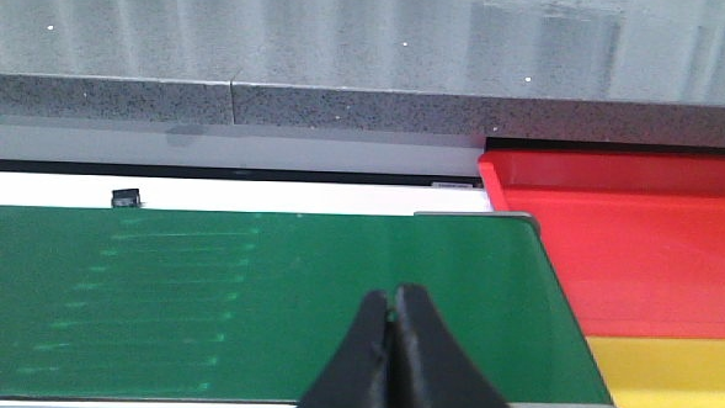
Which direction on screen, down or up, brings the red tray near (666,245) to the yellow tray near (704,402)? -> down
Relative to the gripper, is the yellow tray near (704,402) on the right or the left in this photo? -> right
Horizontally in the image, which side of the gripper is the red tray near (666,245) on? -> right
